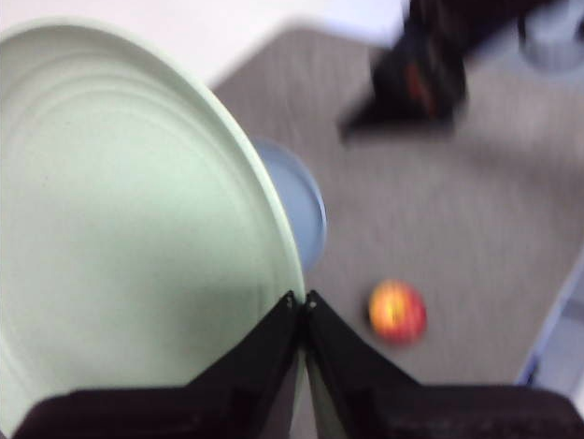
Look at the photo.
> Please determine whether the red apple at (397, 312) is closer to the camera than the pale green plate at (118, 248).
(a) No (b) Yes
a
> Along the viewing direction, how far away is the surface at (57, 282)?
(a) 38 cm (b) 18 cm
b
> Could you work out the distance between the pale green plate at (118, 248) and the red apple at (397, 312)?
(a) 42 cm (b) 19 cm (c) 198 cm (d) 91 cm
a
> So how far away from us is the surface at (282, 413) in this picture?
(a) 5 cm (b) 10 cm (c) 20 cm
b
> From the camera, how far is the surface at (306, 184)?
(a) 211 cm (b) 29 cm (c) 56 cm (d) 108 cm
c
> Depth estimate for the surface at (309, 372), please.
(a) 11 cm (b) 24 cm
a
